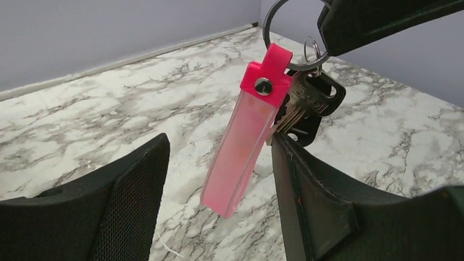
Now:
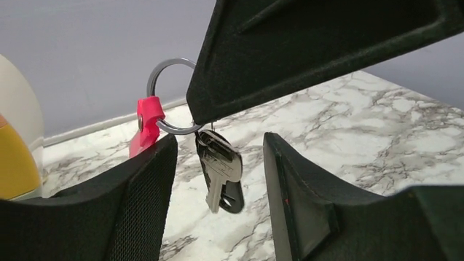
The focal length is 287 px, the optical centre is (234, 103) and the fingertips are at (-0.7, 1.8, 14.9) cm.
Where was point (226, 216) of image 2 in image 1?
[176, 172]
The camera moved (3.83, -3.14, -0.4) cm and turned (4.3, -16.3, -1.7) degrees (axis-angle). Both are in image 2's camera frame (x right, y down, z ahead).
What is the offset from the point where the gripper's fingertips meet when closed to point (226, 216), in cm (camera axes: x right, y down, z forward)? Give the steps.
In image 1: (176, 172)
Lens distortion: small
Without the rotation = (176, 172) rotated by (-4.3, 16.3, 1.7) degrees = (256, 193)
Shift in x = 256 - 226 = 30 px
Pixels from centre = 256 - 234 = 22 px
Depth = (focal length × move right - pixels from centre × move ahead) / shift = (287 × 3.83 - 22 × (-0.4)) / 30 = (1099.21 - (-8.8)) / 30 = 1108.01 / 30 = 36.9 cm
Right of the camera = (x - centre x) × depth / focal length = (226 - 234) × 36.9 / 287 = -1.0 cm
Down from the camera = (y - centre y) × depth / focal length = (216 - 103) × 36.9 / 287 = 14.5 cm
Offset = (right, down, depth) - fingertips = (-1.0, 14.5, 36.9) - (-0.7, 1.8, 14.9) = (-0.3, 12.7, 22.0) cm
If I closed now, would that point be between the fingertips? no
